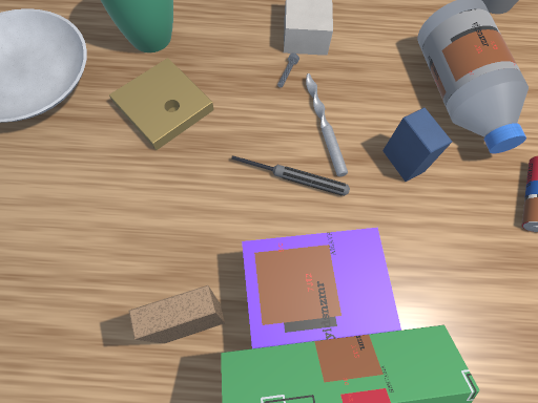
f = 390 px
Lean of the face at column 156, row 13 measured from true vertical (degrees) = 6
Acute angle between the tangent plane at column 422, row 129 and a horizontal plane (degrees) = 1
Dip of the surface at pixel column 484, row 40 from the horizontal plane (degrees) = 6
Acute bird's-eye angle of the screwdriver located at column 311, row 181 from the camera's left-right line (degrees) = 17
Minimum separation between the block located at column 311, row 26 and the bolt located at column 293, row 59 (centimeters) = 0.8
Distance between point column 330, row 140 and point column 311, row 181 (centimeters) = 4.8
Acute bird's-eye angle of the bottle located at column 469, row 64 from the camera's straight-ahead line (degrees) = 16
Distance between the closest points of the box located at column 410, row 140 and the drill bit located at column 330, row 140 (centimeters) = 4.2
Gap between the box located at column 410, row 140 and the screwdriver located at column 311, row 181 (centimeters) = 5.3
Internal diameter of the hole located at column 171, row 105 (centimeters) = 1.5
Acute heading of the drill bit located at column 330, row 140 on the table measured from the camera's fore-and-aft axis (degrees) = 19
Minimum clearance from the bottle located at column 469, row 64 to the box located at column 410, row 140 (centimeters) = 4.3
